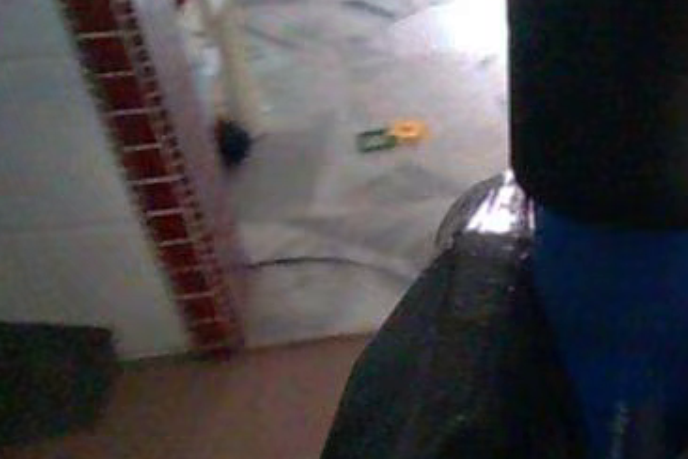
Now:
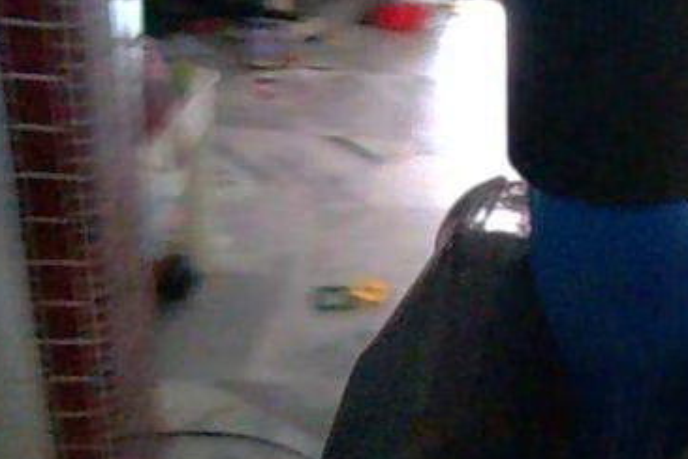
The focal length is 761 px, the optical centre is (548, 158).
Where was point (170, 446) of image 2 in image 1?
[259, 273]
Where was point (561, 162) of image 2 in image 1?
on the gripper
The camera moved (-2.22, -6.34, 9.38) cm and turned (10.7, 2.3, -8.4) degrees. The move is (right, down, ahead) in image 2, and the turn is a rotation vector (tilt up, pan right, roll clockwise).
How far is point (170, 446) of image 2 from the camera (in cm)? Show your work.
Same point in image 1: (259, 273)
Lens distortion: small
Without the rotation = (259, 273) rotated by (-10.7, -2.3, 8.4) degrees = (185, 378)
Parallax in y = 378 - 446 = -68 px
Pixels from centre = 378 - 158 = 220 px
Depth = (focal length * move down - pixels from centre * move ahead) / parallax = (761 * (-6.34) - 220 * 9.38) / (-68) = (-4824.74 - 2063.6) / (-68) = -6888.34 / (-68) = 101.3 cm
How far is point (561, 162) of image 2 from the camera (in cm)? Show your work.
Same point in image 1: it moves with the camera, so can't triangulate
Estimated depth ~ 6.0 cm
